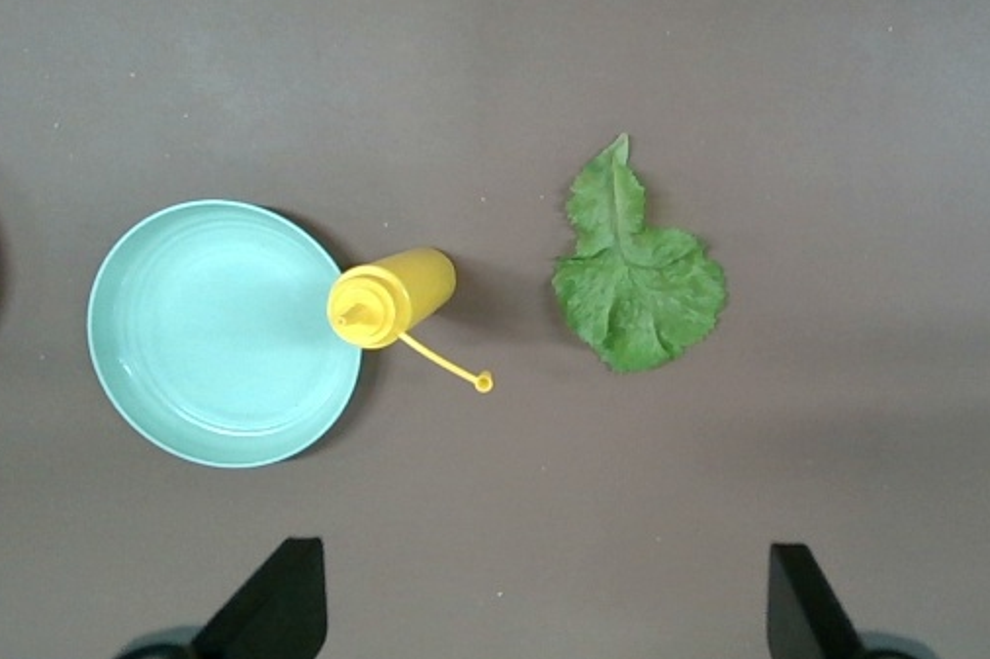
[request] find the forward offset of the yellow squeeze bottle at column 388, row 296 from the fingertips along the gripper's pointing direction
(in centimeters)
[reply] Roughly 25.6 centimeters ahead of the tips.
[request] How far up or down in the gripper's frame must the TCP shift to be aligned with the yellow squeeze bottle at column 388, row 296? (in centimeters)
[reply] Move the gripper 2.4 centimeters up.
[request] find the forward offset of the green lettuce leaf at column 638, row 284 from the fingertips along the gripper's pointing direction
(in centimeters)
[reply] Roughly 39.5 centimeters ahead of the tips.
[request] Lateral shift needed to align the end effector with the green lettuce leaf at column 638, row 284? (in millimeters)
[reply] Probably 40 millimeters right.
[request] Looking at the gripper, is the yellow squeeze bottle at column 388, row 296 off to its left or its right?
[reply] Left, I think.
